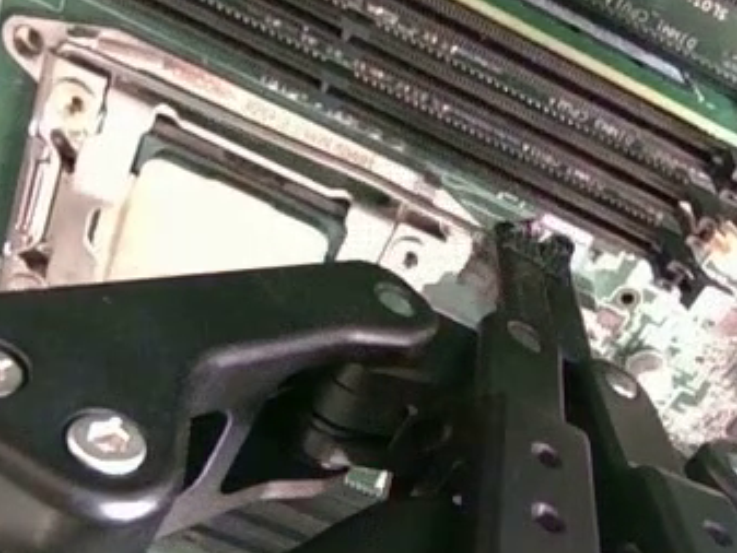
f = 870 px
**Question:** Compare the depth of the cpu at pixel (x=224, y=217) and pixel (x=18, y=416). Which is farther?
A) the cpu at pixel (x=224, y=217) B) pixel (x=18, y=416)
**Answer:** A)

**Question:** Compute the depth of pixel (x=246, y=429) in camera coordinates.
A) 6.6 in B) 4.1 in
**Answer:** B)

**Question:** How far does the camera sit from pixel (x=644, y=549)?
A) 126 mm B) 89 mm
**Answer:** B)

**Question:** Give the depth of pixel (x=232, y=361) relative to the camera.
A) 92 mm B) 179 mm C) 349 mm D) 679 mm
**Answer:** A)

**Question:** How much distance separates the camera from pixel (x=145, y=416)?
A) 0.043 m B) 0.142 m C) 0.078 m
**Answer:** C)

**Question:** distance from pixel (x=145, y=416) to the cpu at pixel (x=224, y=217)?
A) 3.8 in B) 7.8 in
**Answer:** A)

